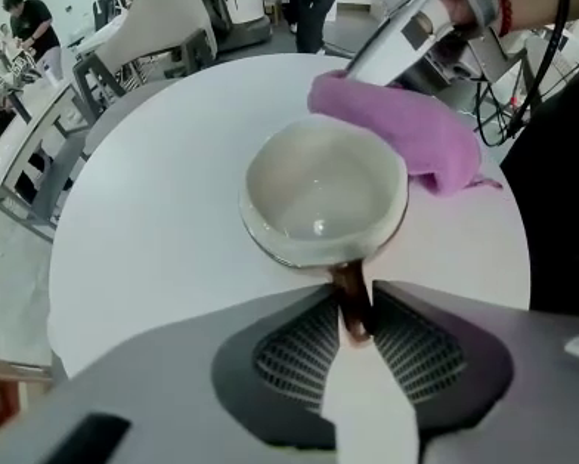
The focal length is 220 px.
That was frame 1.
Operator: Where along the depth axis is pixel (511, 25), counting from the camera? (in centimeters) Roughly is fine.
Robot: 9 cm.
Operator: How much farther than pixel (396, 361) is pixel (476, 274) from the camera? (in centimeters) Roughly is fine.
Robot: 3 cm.
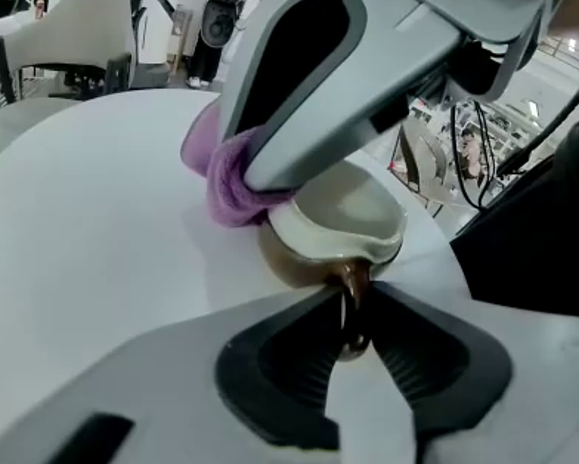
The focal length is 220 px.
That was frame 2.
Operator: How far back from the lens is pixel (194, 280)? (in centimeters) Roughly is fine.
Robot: 14 cm.
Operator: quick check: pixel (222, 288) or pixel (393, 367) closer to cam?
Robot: Pixel (393, 367).
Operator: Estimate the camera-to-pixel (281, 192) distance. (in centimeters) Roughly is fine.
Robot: 11 cm.
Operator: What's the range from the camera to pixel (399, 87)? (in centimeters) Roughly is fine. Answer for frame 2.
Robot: 6 cm.
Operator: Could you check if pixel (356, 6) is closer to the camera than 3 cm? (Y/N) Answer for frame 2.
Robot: N.
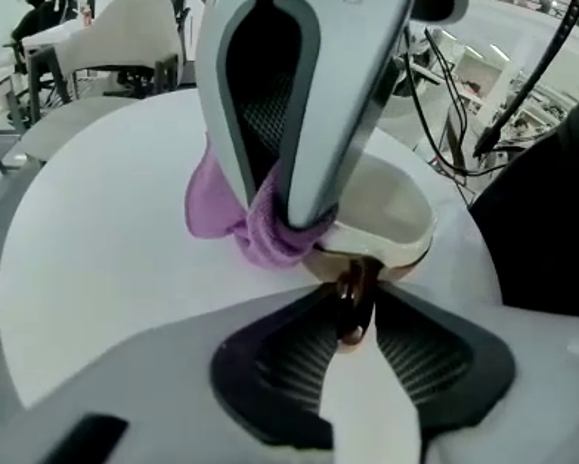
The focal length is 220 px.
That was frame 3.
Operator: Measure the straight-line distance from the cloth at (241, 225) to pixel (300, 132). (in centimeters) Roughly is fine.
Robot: 7 cm.
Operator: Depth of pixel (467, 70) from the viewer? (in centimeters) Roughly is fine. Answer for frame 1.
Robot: 11 cm.
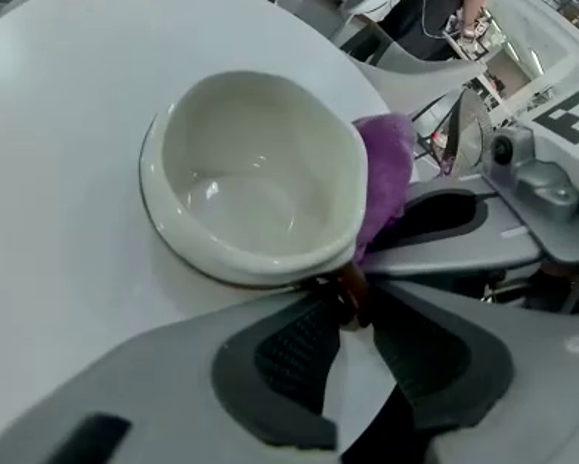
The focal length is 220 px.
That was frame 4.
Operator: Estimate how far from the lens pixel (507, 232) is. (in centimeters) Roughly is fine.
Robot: 7 cm.
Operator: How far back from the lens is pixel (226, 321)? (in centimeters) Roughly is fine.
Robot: 8 cm.
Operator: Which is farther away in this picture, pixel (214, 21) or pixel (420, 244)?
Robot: Pixel (214, 21).
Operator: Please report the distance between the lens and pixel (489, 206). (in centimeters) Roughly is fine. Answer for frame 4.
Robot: 8 cm.
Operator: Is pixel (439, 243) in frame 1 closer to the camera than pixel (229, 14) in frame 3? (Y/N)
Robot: N.
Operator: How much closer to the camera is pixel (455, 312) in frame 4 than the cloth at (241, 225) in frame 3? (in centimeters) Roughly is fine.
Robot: 7 cm.
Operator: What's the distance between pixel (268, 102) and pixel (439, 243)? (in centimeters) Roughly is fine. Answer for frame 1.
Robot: 22 cm.
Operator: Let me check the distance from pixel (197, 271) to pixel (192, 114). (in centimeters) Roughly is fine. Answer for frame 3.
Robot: 24 cm.
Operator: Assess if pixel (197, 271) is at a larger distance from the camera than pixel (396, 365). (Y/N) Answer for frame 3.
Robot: Y.
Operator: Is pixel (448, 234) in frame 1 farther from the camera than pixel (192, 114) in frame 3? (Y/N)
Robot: N.
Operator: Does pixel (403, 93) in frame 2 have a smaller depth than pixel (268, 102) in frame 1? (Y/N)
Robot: Y.
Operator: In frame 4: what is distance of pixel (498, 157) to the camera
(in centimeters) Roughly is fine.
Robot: 9 cm.
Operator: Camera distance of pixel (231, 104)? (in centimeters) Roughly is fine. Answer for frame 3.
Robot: 10 cm.
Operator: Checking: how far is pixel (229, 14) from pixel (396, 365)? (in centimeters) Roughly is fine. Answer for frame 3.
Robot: 17 cm.
